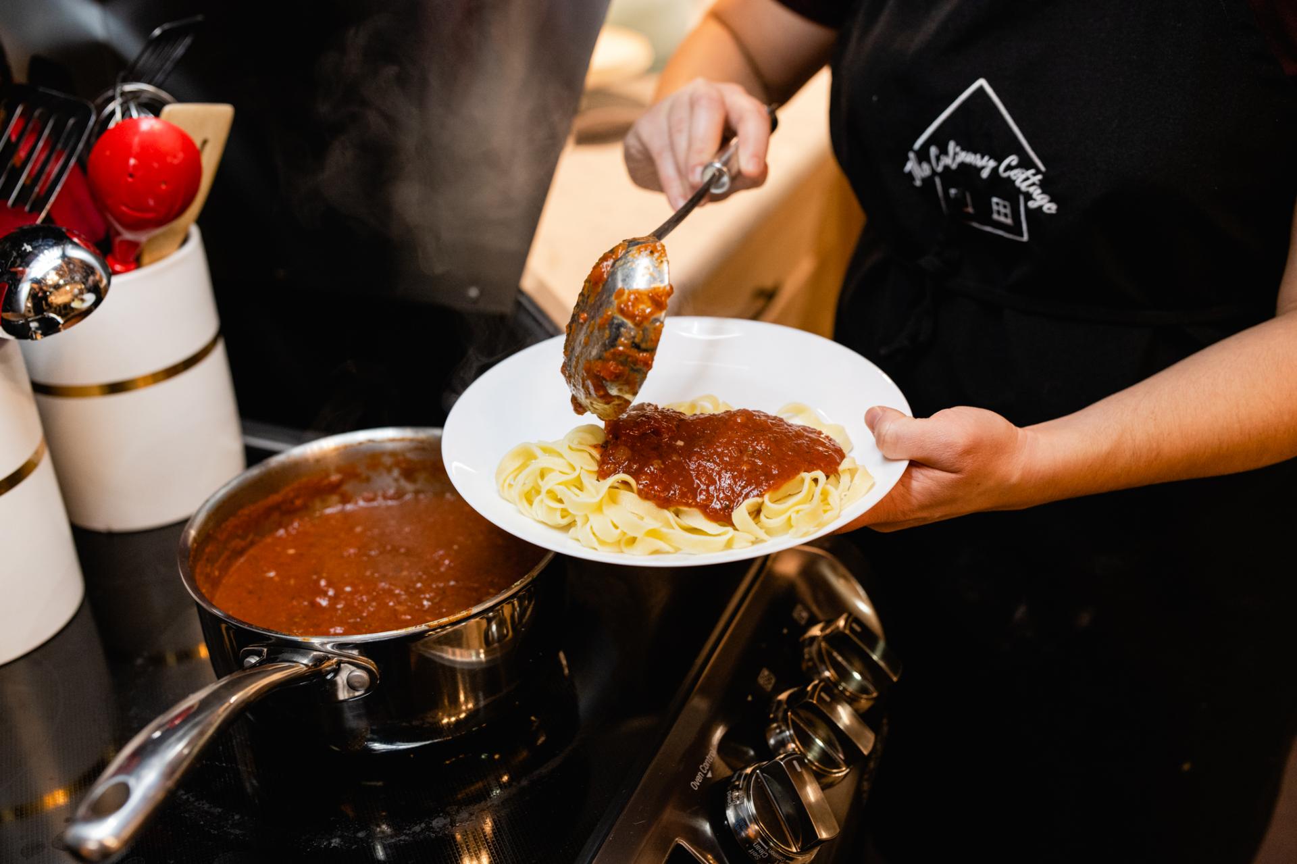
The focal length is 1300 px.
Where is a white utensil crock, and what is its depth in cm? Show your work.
Location: (140, 400)
Edges: (119, 529), (190, 228)
Span in pixels = √((190 - 119)² + (529 - 228)²) = 309 px
Actual span ≈ 17.6 cm
Distance from the camera = focal length × actual span / span in pixels = 1300 × 17.6 / 309 = 74.0 cm
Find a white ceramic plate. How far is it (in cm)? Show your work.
Location: (671, 380)
Edges: (441, 442), (892, 384)
Span in pixels = √((892 - 441)² + (442 - 384)²) = 455 px
Actual span ≈ 26.5 cm
Distance from the camera = focal length × actual span / span in pixels = 1300 × 26.5 / 455 = 75.7 cm
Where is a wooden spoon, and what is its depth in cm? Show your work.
Location: (211, 149)
Edges: (165, 257), (213, 103)
Span in pixels = √((213 - 165)² + (257 - 103)²) = 161 px
Actual span ≈ 9.2 cm
Distance from the camera = focal length × actual span / span in pixels = 1300 × 9.2 / 161 = 74.3 cm
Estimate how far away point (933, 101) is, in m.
0.790
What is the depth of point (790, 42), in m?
0.943
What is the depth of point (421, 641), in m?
0.593
